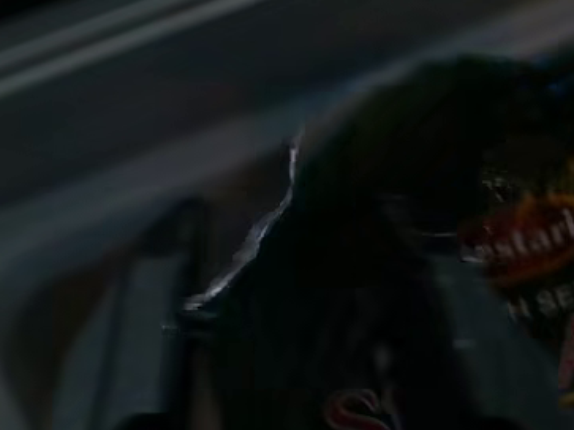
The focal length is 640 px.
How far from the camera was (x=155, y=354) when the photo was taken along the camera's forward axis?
75 mm

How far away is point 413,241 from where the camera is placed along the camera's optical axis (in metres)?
0.095

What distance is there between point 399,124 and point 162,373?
0.049 metres

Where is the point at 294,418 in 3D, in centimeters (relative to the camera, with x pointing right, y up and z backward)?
(0.1, -2.9, -9.4)

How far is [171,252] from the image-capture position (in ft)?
0.304

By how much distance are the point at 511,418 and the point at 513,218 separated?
3.8cm

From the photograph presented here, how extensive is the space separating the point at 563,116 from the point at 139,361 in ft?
0.238

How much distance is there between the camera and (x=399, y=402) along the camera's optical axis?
3.71 inches

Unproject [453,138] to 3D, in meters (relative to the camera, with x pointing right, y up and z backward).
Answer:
(0.025, 0.012, -0.096)

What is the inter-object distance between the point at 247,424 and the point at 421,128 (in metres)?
0.050

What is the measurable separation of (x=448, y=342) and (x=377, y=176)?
0.087ft

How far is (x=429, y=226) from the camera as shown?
9.7 cm

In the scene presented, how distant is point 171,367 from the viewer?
0.242 ft

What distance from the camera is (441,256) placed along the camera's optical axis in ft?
0.310

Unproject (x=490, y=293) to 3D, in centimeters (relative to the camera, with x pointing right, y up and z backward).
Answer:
(2.8, -1.1, -9.1)

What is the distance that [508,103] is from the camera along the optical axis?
97mm

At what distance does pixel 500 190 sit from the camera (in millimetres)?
99

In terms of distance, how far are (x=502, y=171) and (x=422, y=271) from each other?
0.022 m
